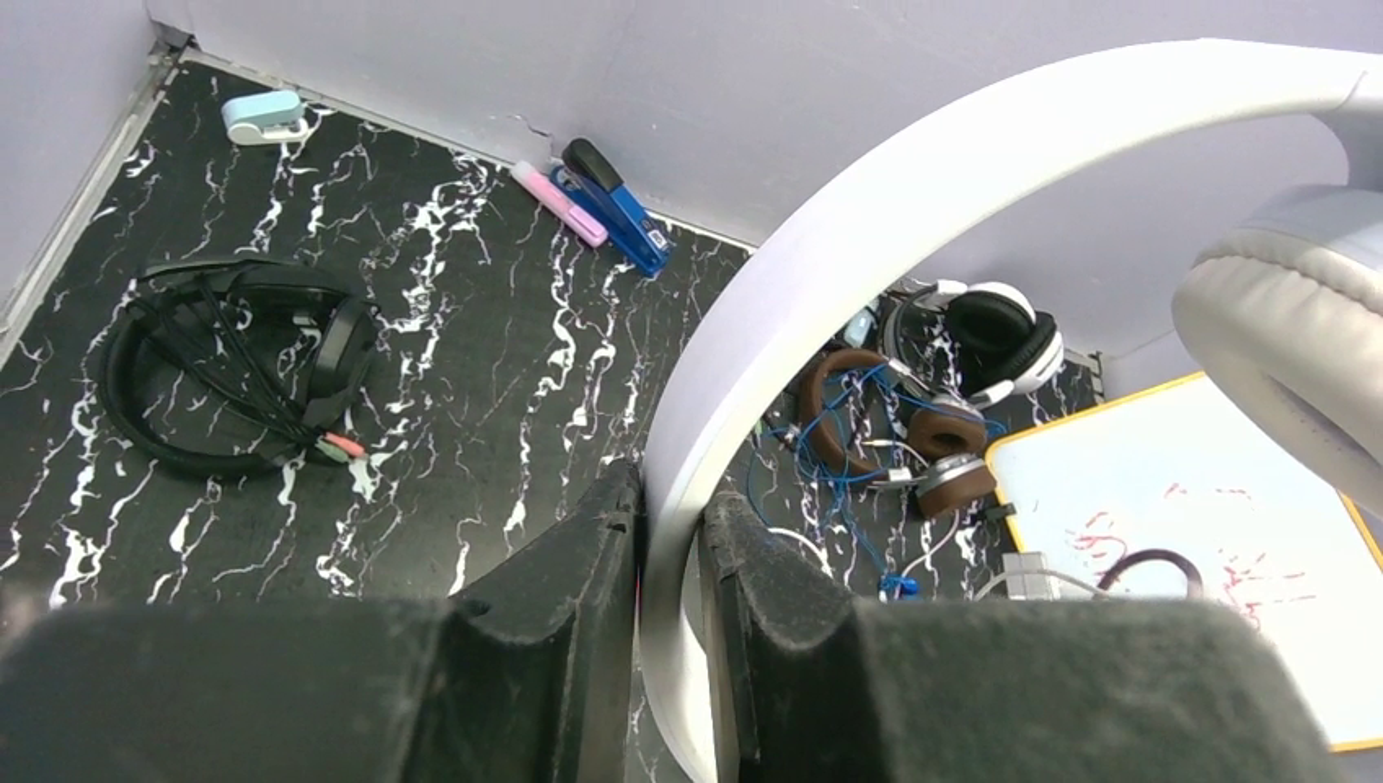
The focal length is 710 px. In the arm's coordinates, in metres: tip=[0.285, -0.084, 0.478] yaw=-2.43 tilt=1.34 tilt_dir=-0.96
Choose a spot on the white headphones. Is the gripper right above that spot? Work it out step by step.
White headphones: pixel (914, 196)
Where the gripper would land: (667, 482)
Offset right in the picture: about 0.004 m
Offset up in the picture: about 0.017 m
Picture right, in the arm's axes = (cos(yaw), sin(yaw)) = (cos(-2.43), sin(-2.43)) = (-0.757, -0.653)
Picture up, in the arm's axes = (-sin(yaw), cos(yaw)) = (0.653, -0.757)
Move = offset right * picture right + offset up * picture up = 0.004 * (-0.757, -0.653) + 0.017 * (0.653, -0.757) = (0.008, -0.015) m
New position = tip + move = (0.285, -0.084) + (0.008, -0.015) = (0.293, -0.099) m
Distance to move = sqrt(0.008^2 + (-0.015)^2) = 0.017 m
Lined up (within 0.02 m)? 0.017 < 0.02, so yes
